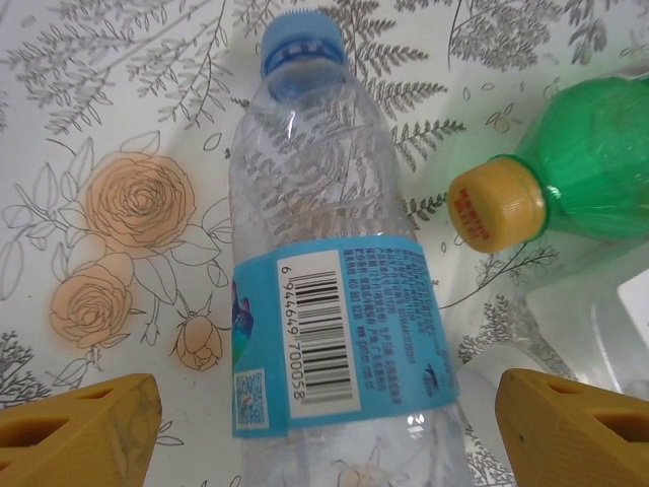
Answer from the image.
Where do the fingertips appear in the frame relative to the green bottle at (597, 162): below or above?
below
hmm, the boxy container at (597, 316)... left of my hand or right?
right
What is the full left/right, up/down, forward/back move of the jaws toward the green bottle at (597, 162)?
right by 0.087 meters; up by 0.041 meters; forward by 0.058 meters
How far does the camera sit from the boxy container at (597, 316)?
0.134 meters
